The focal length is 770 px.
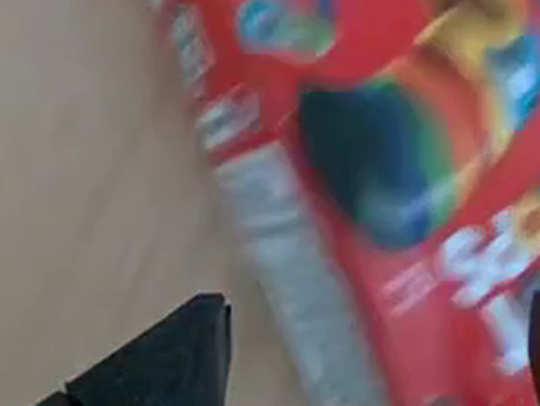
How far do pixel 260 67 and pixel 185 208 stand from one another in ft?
0.146

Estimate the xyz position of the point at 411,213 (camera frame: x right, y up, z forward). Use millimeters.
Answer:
(22, -2, 119)

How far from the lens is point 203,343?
89 mm

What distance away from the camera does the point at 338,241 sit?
0.382ft

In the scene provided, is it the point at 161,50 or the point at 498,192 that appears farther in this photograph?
the point at 161,50

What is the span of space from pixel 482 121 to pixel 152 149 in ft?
0.204

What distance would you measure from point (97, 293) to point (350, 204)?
0.054 meters

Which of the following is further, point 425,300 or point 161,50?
point 161,50

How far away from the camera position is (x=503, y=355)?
12.5 centimetres

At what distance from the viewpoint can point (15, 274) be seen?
139 mm

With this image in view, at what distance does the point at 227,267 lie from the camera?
0.150 metres

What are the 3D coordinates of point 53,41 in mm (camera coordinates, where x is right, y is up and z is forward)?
(-40, 30, 144)

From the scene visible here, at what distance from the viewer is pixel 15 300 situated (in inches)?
5.44

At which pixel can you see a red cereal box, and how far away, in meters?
(427, 83), 0.119 meters

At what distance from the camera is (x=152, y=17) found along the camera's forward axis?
0.149 metres

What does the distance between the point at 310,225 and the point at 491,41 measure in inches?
1.67

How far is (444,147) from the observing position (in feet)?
0.396
